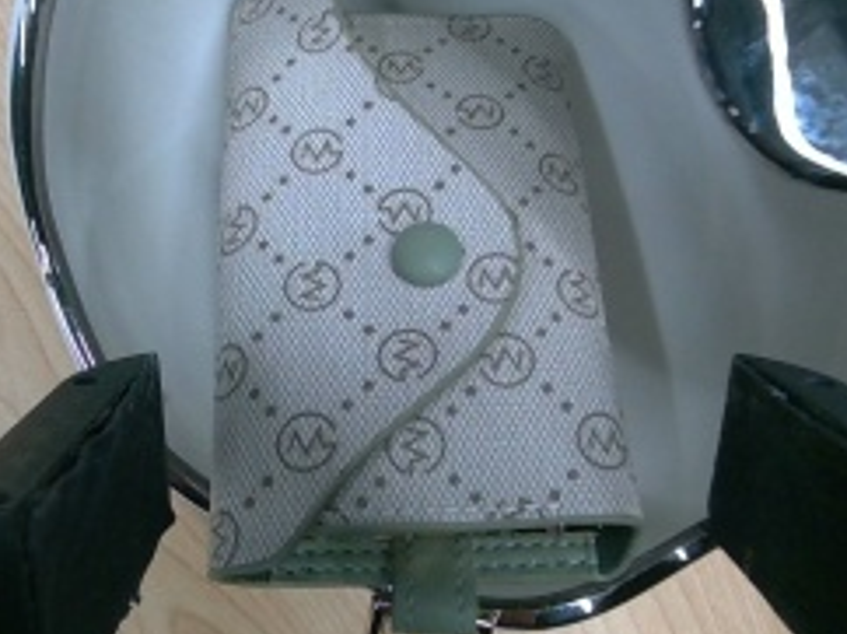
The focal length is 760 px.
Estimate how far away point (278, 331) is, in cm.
9.3
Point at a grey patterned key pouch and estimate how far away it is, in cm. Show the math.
Position in the image: (425, 281)
Opposite edges: (219, 334), (607, 345)
Apparent size = sqrt((607 - 219)**2 + (345 - 334)**2) = 388 px
Actual size ~ 4.8 cm
Distance = focal length * actual size / apparent size = 760 * 4.8 / 388 = 9.4 cm
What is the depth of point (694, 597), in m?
0.227
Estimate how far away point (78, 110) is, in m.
0.111
